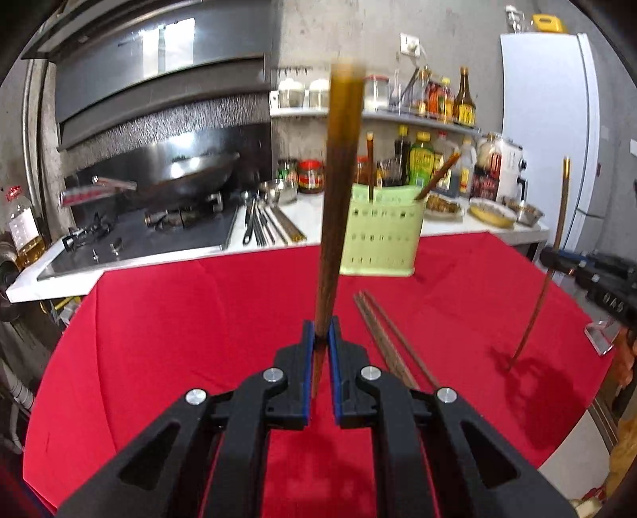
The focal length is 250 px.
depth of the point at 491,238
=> 531 mm, roughly.
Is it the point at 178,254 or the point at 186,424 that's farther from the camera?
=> The point at 178,254 is more distant.
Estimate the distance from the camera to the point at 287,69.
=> I'd say 614 mm.
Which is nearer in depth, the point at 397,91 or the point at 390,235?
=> Should be the point at 390,235.
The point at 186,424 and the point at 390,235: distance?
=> Roughly 362 mm in a straight line.
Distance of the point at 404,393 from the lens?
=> Its depth is about 65 mm.
